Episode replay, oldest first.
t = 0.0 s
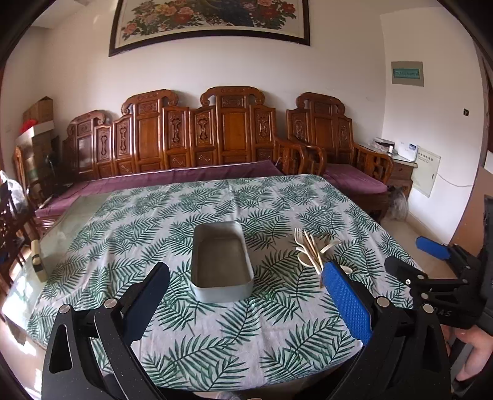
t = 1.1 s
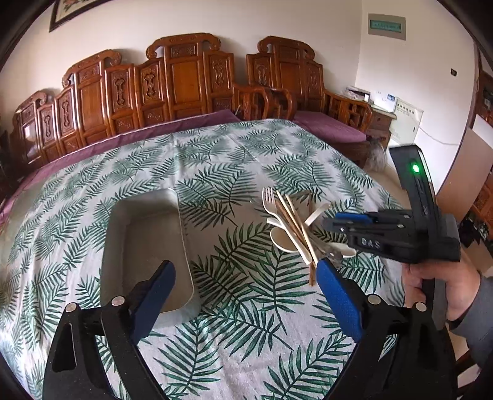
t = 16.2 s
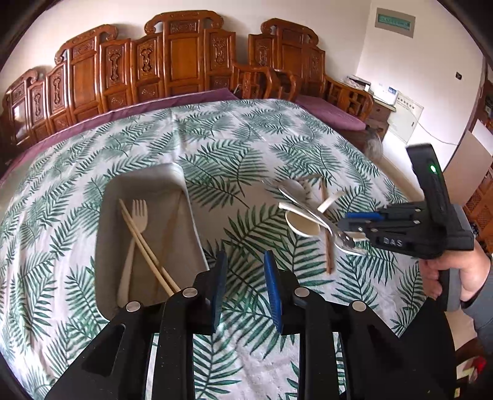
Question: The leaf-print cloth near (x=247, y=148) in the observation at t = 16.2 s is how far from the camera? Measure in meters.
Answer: ~0.403 metres

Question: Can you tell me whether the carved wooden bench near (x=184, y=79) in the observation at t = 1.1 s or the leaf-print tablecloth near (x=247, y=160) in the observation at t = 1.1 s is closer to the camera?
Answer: The leaf-print tablecloth

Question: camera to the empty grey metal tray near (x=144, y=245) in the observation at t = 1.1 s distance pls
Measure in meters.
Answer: ~0.276 metres

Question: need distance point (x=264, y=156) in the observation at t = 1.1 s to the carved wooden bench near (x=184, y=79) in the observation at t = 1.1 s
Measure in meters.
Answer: ~1.005 metres

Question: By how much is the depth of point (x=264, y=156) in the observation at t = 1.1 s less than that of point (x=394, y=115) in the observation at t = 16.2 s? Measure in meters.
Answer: 0.683 metres

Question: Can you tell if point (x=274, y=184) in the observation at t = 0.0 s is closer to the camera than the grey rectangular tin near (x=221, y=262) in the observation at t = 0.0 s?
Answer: No

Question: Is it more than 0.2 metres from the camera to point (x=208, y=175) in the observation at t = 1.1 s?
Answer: Yes

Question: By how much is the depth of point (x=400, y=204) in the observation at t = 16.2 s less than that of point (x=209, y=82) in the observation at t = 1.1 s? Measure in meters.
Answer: 0.873 metres

